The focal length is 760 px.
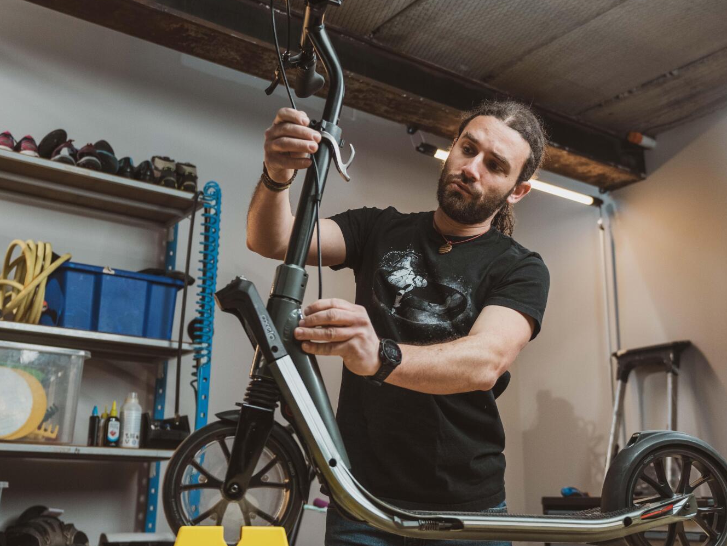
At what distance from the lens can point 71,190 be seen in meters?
2.80

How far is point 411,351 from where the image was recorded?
906 millimetres

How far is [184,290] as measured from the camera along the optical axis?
2816mm

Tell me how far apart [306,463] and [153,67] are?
2.63 m

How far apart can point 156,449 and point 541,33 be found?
2.26 meters

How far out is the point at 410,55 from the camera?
335cm

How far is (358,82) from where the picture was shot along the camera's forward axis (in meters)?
3.16

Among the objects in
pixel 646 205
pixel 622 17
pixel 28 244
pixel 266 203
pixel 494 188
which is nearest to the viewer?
pixel 266 203

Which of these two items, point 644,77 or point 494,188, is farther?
point 644,77

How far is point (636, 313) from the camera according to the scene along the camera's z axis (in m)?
3.92

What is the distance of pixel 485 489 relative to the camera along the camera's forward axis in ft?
4.43

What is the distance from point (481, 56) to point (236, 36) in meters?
1.14

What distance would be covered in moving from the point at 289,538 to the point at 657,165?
3.61 m

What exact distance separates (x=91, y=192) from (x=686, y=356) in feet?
9.09

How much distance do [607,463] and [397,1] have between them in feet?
7.54

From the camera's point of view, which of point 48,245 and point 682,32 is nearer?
point 48,245

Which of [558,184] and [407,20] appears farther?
[558,184]

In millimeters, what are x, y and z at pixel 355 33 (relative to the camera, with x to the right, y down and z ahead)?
(-34, -1006, 3204)

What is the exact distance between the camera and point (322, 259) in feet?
4.97

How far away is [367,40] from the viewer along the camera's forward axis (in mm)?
3234

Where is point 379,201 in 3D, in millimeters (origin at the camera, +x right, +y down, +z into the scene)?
(80, -354, 3774)

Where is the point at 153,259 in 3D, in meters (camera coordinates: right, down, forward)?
(-0.85, -0.06, 3.10)

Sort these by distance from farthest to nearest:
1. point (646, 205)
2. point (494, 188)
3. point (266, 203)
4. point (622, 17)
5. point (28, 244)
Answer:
point (646, 205) > point (622, 17) > point (28, 244) > point (494, 188) > point (266, 203)
